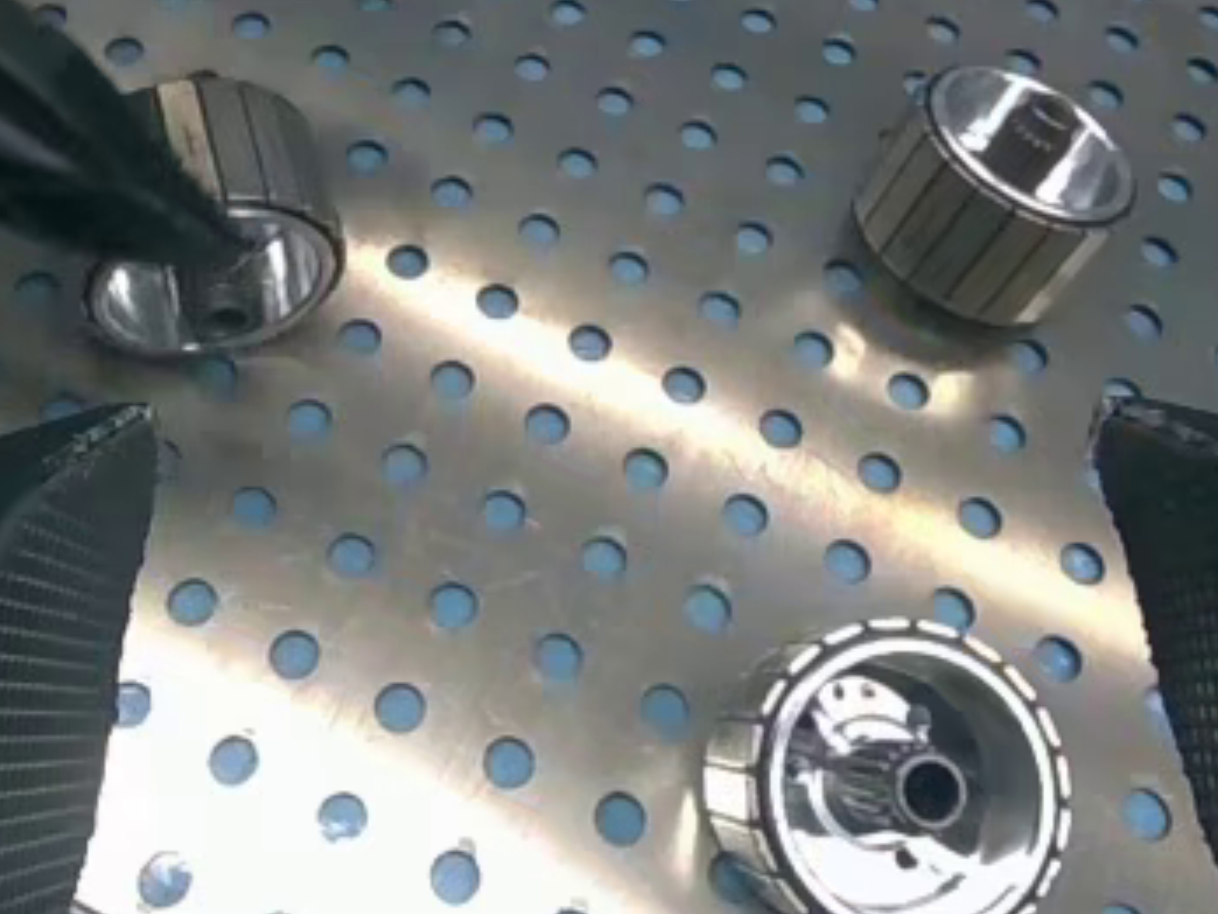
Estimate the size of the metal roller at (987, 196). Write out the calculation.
Actual size ≈ 3.8 cm
Edges: (914, 291), (1064, 98)
Size in pixels = sqrt((1064 - 914)^2 + (291 - 98)^2) = 244 px
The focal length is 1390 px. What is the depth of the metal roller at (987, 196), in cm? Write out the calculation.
Distance from the camera = focal length * actual size / size in pixels = 1390 * 3.8 / 244 = 21.6 cm
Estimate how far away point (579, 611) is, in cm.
18.9
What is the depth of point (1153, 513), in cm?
9.4
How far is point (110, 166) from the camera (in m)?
0.144
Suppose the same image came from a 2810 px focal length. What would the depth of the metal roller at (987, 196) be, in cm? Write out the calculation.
Distance from the camera = focal length * actual size / size in pixels = 2810 * 3.8 / 244 = 43.8 cm
